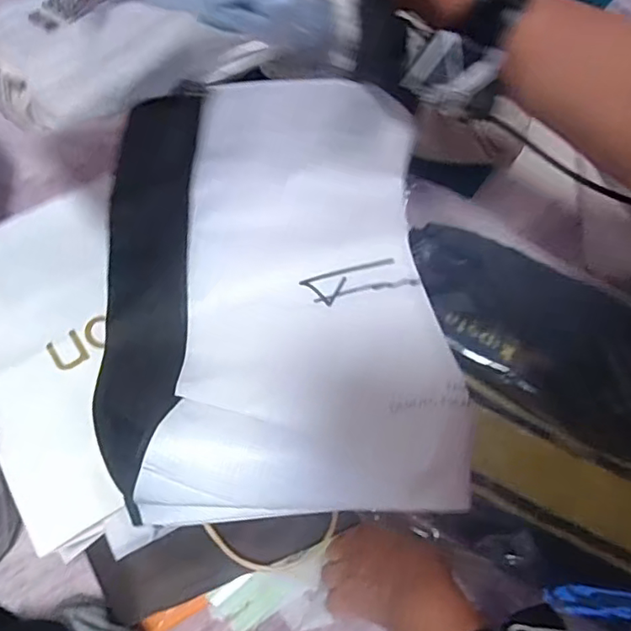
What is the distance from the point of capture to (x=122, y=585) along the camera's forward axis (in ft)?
1.362

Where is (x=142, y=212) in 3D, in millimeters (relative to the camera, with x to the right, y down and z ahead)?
(-128, -76, 405)

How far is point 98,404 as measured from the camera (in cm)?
39.0

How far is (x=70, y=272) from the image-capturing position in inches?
19.31

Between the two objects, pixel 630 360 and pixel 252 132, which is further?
pixel 630 360

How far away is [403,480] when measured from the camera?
1.149 ft

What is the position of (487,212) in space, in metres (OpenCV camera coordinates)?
(0.175, -0.106, 0.590)

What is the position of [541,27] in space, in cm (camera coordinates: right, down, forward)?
(14.7, -19.0, 37.7)

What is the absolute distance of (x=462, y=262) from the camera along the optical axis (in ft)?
1.589

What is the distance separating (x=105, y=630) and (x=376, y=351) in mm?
268

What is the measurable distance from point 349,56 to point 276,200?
0.118m

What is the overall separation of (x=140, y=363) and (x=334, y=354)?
0.474 ft

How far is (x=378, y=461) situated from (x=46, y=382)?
0.276 meters

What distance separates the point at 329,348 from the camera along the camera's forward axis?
424 millimetres

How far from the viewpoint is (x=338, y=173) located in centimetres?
45.5

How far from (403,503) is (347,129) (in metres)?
0.275

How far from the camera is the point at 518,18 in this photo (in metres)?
0.378

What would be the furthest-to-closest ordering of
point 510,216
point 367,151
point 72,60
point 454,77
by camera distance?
point 510,216, point 367,151, point 454,77, point 72,60

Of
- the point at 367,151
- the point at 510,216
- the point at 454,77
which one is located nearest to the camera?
the point at 454,77

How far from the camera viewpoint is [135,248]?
0.414 meters

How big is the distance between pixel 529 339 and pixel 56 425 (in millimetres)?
379

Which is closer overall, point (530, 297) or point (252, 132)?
point (252, 132)
